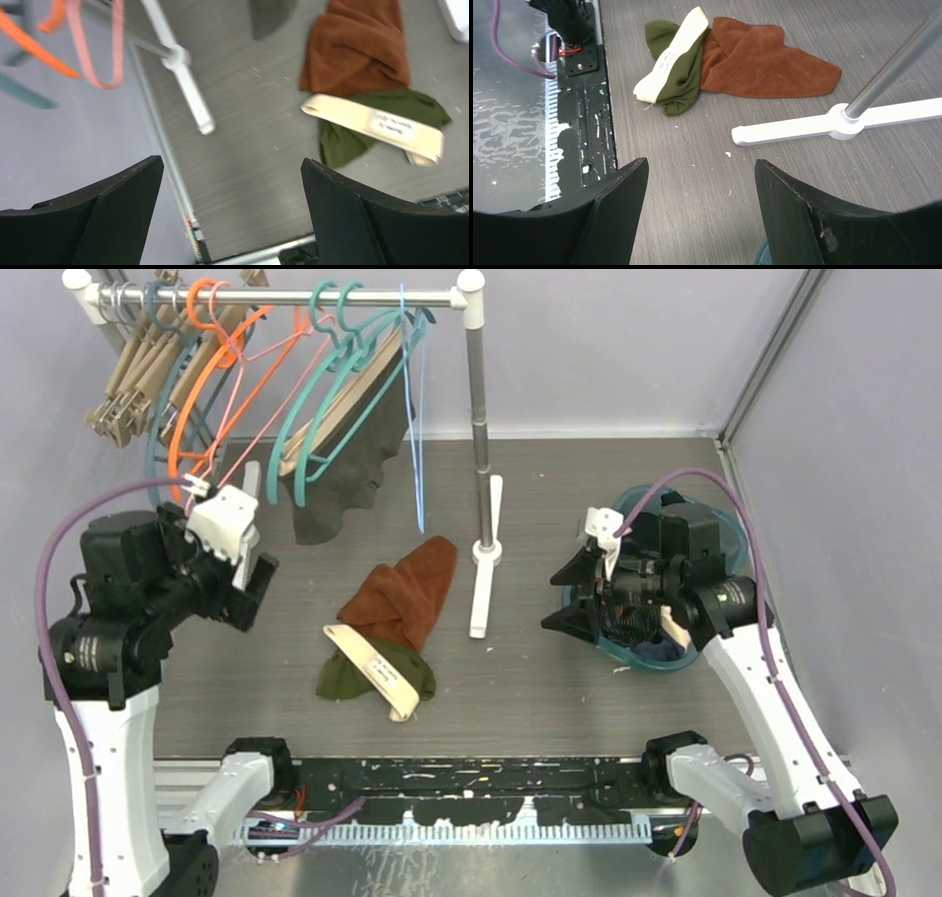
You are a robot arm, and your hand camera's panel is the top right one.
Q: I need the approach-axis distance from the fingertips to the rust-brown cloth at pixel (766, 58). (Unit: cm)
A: 29.3 centimeters
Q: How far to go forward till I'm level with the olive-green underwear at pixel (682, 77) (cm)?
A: 25.8 centimeters
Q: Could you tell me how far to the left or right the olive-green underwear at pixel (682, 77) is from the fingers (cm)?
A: left by 3.4 centimeters
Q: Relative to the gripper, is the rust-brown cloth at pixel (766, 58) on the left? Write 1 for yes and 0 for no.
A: 0
